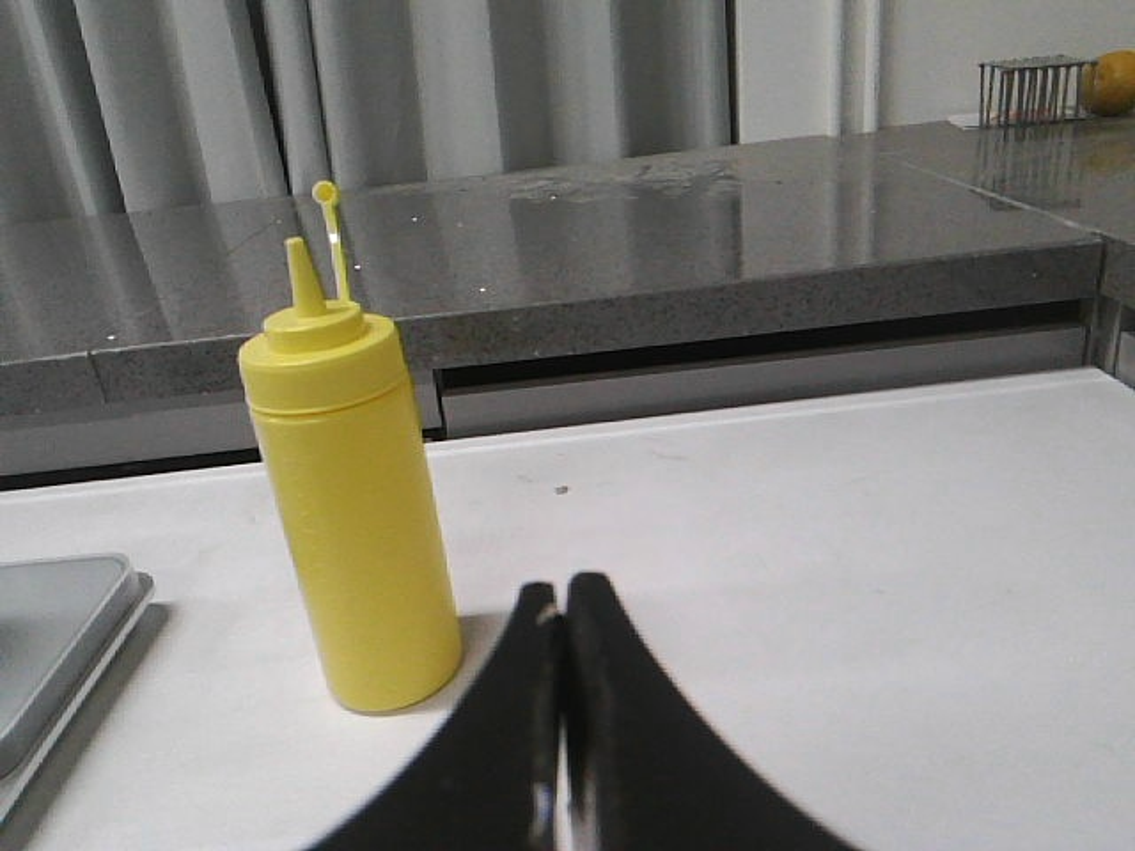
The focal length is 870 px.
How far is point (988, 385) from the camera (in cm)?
60.6
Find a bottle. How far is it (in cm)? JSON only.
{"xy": [328, 390], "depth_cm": 31.6}
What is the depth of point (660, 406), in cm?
62.8
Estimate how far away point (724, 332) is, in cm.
58.9
